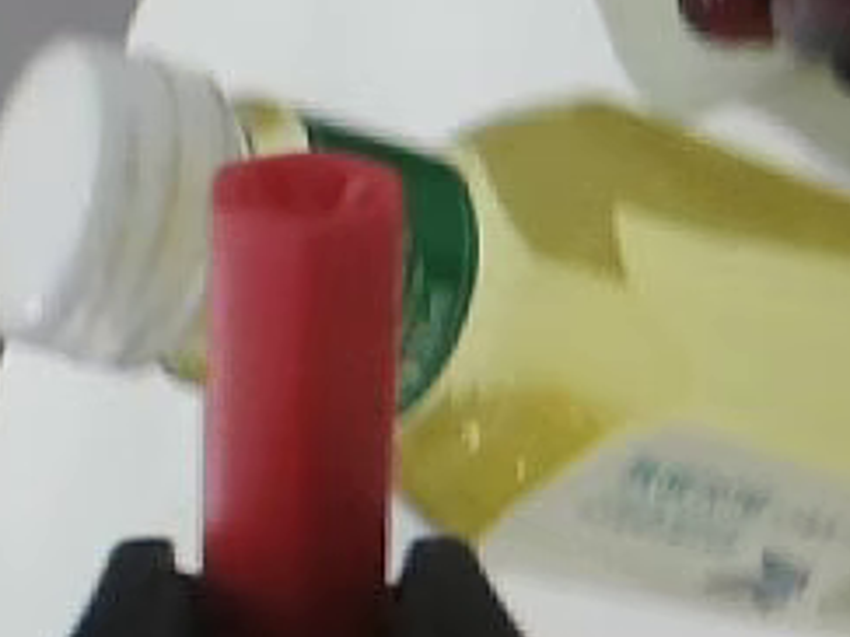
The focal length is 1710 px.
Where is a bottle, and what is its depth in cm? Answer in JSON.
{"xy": [697, 379], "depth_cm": 23.9}
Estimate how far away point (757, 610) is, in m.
0.282
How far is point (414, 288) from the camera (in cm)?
23.0
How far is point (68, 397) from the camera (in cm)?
71.0
